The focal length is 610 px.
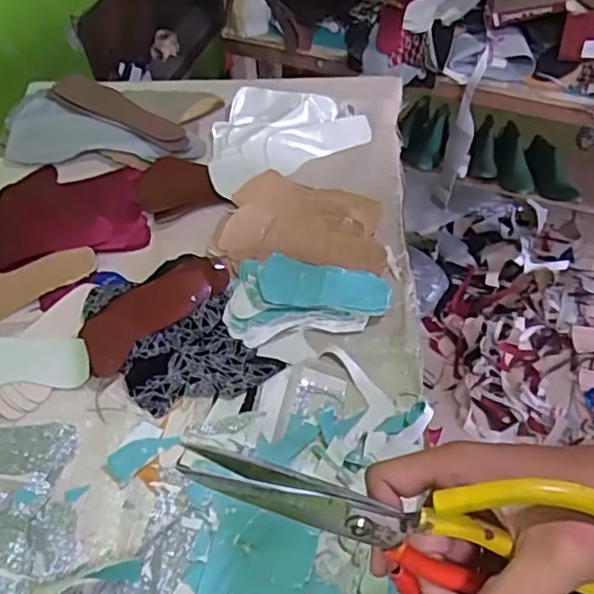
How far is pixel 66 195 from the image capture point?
2.806 ft

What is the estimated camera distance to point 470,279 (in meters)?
1.682

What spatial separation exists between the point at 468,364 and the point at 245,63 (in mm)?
906

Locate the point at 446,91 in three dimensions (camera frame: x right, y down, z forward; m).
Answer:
(0.297, -0.407, 1.217)

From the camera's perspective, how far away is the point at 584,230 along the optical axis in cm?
177.3

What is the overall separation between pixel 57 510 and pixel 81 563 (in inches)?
2.42

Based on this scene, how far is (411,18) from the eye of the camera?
45.62 inches

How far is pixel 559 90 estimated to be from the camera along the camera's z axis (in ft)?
3.844

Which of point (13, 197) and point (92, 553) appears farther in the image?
point (13, 197)

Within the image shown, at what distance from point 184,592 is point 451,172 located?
42.61 inches

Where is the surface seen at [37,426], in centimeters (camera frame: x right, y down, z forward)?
(-29.6, 14.8, 69.8)

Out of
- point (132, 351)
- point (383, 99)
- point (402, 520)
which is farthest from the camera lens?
point (383, 99)

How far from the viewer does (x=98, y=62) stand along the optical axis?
59.48 inches

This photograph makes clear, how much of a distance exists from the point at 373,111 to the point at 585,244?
1.048 meters

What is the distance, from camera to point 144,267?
81.7 centimetres

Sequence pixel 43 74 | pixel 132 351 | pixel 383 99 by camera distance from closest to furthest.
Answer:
pixel 132 351 < pixel 383 99 < pixel 43 74

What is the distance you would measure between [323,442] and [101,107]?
1.987ft

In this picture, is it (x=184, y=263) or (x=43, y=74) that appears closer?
(x=184, y=263)

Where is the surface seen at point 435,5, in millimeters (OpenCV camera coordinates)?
(272, -574, 1207)

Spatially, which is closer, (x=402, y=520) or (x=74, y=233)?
(x=402, y=520)

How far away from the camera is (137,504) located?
0.657 meters

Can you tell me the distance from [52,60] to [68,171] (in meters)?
0.511

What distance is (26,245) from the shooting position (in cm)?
81.0
